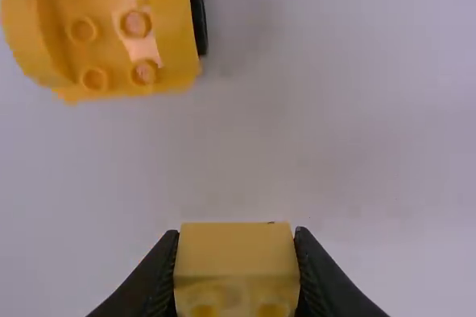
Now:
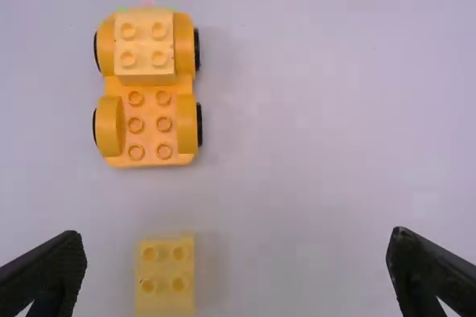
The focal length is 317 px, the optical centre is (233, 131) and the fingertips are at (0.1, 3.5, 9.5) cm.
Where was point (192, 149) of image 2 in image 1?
[189, 68]
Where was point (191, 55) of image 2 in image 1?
out of view
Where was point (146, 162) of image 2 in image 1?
[116, 92]
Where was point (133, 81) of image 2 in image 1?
out of view
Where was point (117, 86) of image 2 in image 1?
out of view
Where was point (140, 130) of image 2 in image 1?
[94, 39]
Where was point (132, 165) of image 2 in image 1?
[96, 96]
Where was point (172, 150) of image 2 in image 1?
[156, 69]
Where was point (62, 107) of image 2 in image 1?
out of view
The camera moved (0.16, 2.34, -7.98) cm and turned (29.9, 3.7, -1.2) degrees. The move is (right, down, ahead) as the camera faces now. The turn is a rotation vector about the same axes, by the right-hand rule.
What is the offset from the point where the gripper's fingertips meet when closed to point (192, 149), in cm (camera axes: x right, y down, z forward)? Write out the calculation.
In image 1: (189, 68)
Lens distortion: small
Corrected for the turn = (189, 68) rotated by (-29.9, -3.7, 1.2) degrees = (165, 237)
Parallax in y = 237 - 149 = 88 px
Pixels from centre = 237 - 131 = 106 px
Depth = (focal length * move down - pixels from centre * move ahead) / parallax = (317 * 2.34 - 106 * (-7.98)) / 88 = (741.78 - (-845.88)) / 88 = 1587.66 / 88 = 18.0 cm
Right of the camera = (x - centre x) * depth / focal length = (192 - 233) * 18.0 / 317 = -2.3 cm
Down from the camera = (y - centre y) * depth / focal length = (149 - 131) * 18.0 / 317 = 1.0 cm
Offset = (right, down, depth) - fingertips = (-2.3, 1.0, 18.0) - (0.1, 3.5, 9.5) = (-2.4, -2.5, 8.5) cm
Would the fingertips close on that exact spot? no
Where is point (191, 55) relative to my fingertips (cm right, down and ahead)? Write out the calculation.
In image 1: out of view, so can't triangulate
Depth ~ 18.1 cm
Right of the camera = (x - centre x) * depth / focal length = (191 - 233) * 18.1 / 317 = -2.4 cm
Down from the camera = (y - centre y) * depth / focal length = (55 - 131) * 18.1 / 317 = -4.3 cm
Offset = (right, down, depth) - fingertips = (-2.4, -4.3, 18.1) - (0.1, 3.5, 9.5) = (-2.5, -7.8, 8.6) cm
Would the fingertips close on that exact spot? no
